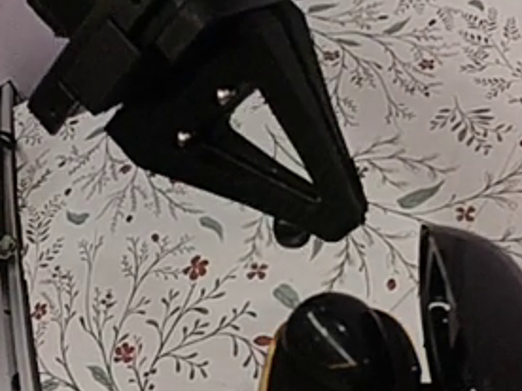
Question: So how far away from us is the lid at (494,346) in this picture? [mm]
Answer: Depth: 78 mm.

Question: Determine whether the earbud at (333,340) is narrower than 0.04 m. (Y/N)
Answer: Y

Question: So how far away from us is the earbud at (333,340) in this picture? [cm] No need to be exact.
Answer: Estimated at 9 cm.

